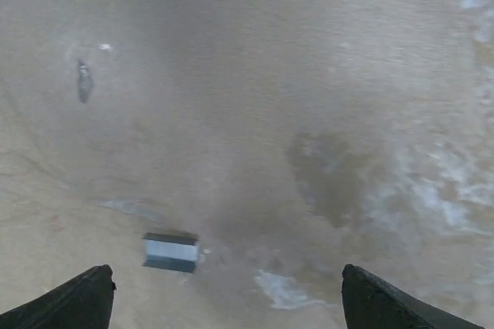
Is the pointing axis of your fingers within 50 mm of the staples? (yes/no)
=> yes
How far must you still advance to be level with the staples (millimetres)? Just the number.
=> 30
